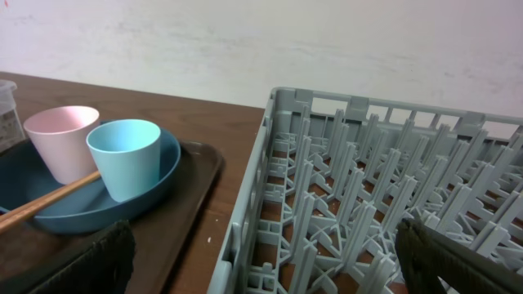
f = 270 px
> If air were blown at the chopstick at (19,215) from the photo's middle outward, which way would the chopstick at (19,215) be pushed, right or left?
Left
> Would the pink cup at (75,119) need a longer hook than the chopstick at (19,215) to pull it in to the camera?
Yes
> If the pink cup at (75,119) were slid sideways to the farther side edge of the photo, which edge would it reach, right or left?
Right
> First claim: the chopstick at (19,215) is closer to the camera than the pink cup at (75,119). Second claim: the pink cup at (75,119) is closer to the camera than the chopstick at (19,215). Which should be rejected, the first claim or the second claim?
The second claim
